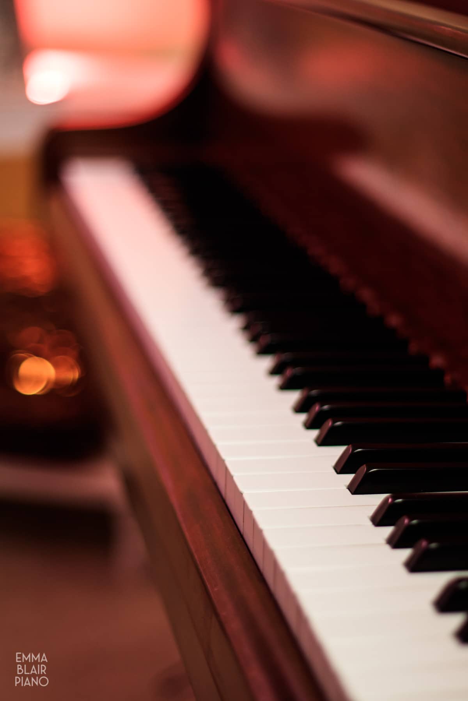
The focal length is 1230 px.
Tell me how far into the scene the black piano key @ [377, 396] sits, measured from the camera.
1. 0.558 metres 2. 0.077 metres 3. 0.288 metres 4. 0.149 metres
1. 0.558 metres
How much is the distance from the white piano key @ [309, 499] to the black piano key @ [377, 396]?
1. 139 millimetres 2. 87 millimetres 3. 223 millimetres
2. 87 millimetres
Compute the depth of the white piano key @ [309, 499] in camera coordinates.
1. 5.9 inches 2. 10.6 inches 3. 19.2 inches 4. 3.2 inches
3. 19.2 inches
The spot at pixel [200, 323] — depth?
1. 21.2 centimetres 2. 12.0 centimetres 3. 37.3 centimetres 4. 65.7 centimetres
4. 65.7 centimetres
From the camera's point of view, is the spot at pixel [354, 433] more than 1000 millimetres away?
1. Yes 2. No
2. No
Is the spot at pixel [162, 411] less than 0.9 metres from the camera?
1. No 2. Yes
2. Yes
